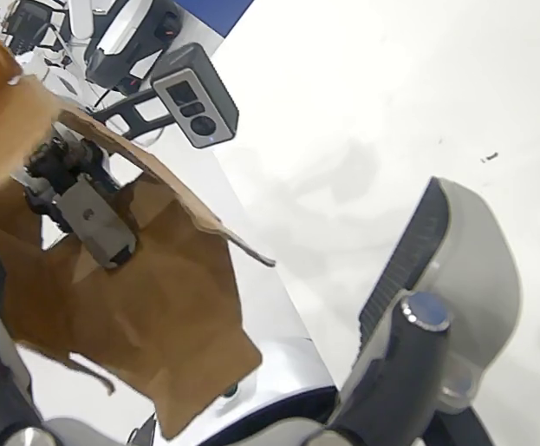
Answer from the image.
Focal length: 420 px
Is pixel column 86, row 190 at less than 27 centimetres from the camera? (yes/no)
yes
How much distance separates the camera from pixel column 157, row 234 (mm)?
180 millimetres
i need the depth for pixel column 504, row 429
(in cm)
30.2 centimetres
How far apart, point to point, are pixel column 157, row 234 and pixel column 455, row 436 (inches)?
5.0 inches
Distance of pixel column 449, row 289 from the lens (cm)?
8.8 centimetres
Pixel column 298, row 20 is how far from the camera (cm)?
56.8 centimetres
